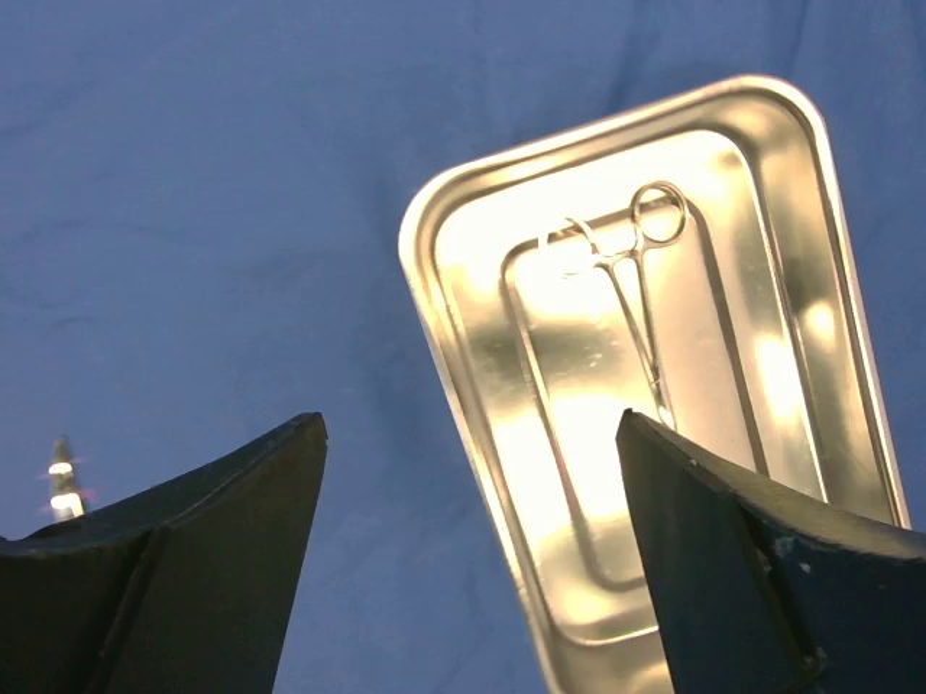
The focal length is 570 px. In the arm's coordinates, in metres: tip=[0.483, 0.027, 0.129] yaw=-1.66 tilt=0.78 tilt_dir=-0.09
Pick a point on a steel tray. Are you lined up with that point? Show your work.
Steel tray: at (724, 405)
Spot straight below the gripper: (471, 375)
Gap right in the picture ≈ 0.115 m
Gap up in the picture ≈ -0.015 m
Picture right, in the arm's axes = (cos(yaw), sin(yaw)) = (cos(-1.66), sin(-1.66)) = (-0.089, -0.996)
Picture up, in the arm's axes = (-sin(yaw), cos(yaw)) = (0.996, -0.089)
Move = gap right * picture right + gap up * picture up = 0.115 * (-0.089, -0.996) + (-0.015) * (0.996, -0.089) = (-0.025, -0.113) m
New position = tip + move = (0.483, 0.027) + (-0.025, -0.113) = (0.458, -0.086) m
Distance to move = sqrt((-0.025)^2 + (-0.113)^2) = 0.116 m
Lined up (within 0.02 m)? 0.116 >= 0.02, so no
